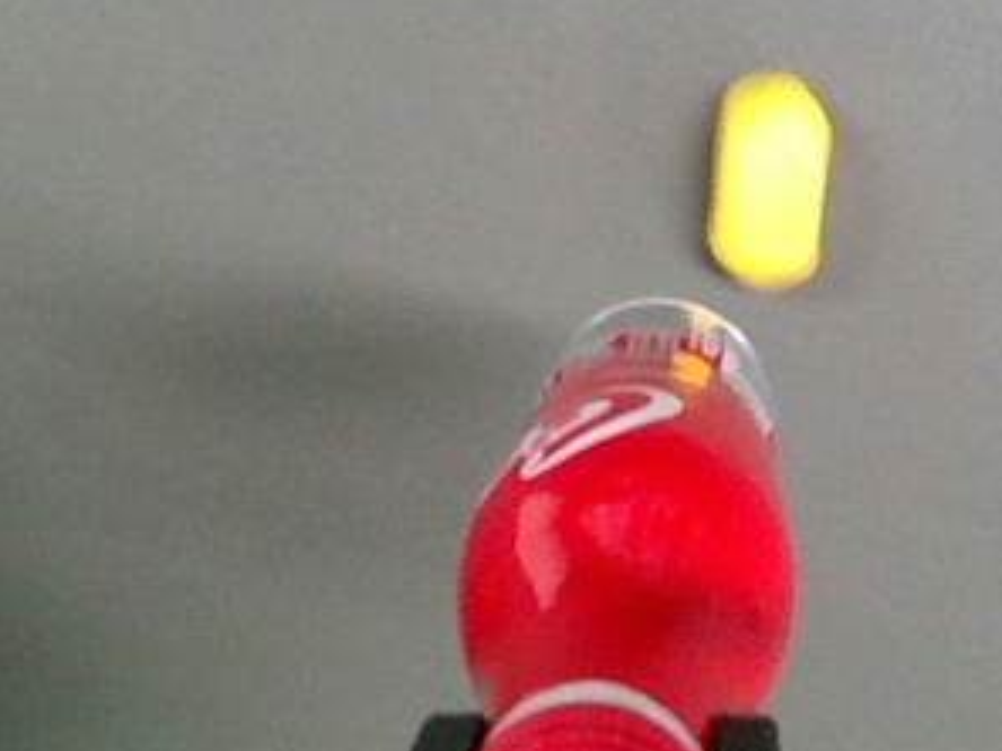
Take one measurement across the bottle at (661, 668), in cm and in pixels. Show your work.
Real size: about 4.1 cm
Endpoints: (465, 660), (780, 673)
Size in the image = sqrt((780 - 465)^2 + (673 - 660)^2) = 315 px
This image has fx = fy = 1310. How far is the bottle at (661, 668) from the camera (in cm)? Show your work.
Depth = focal length * real size / size in the image = 1310 * 4.1 / 315 = 17.1 cm
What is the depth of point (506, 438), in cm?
58.3
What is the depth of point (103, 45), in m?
0.540
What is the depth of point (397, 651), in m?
0.612
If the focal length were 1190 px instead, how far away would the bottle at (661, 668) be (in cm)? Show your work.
Depth = focal length * real size / size in the image = 1190 * 4.1 / 315 = 15.5 cm
